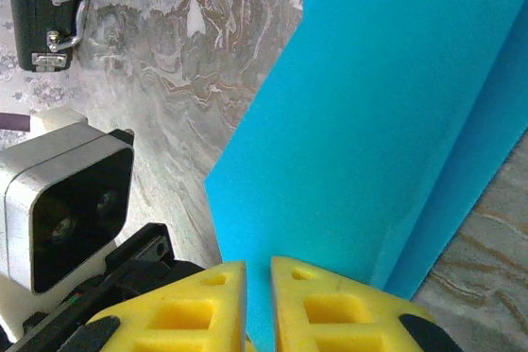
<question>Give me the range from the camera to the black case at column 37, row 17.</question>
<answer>roughly 40.0 cm</answer>
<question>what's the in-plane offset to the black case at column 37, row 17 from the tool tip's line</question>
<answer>23.8 cm to the left, 1.9 cm up</answer>
